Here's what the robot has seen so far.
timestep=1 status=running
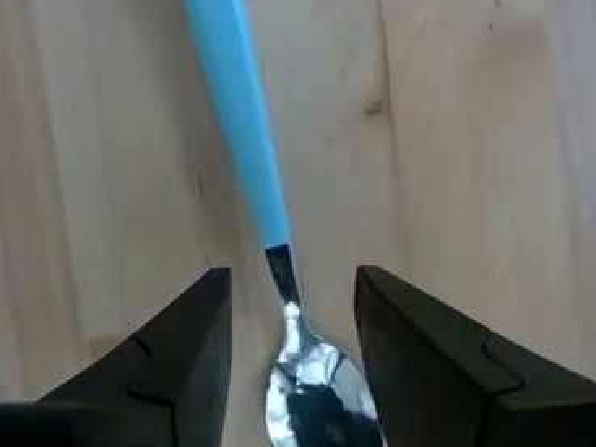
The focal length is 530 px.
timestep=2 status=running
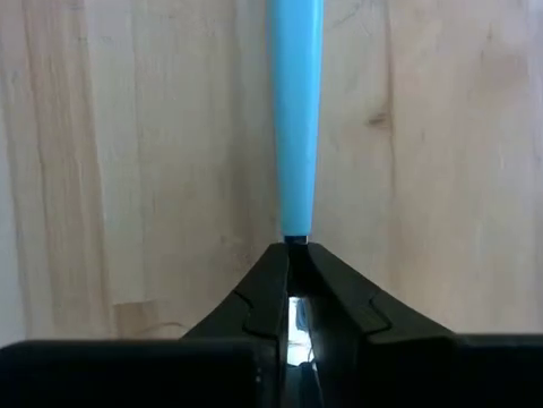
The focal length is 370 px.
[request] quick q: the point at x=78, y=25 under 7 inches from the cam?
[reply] Yes.
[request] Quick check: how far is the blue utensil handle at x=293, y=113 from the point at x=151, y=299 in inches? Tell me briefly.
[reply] Best guess: 2.8 inches.
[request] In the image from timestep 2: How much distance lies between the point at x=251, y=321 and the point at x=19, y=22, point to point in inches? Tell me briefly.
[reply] Roughly 4.3 inches in a straight line.
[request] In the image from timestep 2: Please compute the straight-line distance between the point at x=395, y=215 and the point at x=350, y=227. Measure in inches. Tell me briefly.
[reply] Looks like 0.6 inches.
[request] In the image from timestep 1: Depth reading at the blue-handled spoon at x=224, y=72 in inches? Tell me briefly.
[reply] 5.2 inches or so.
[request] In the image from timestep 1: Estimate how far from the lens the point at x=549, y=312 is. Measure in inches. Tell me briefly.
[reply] Around 6.1 inches.
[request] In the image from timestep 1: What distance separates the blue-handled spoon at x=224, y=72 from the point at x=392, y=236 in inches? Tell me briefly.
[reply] 2.5 inches
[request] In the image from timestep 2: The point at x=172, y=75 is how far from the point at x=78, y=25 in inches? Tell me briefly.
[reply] They're about 1.2 inches apart.
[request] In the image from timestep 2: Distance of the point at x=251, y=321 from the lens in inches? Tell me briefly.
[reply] The camera is 2.5 inches from the point at x=251, y=321.
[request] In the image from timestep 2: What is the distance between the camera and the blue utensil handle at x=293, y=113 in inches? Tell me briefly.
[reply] Its depth is about 4.1 inches.
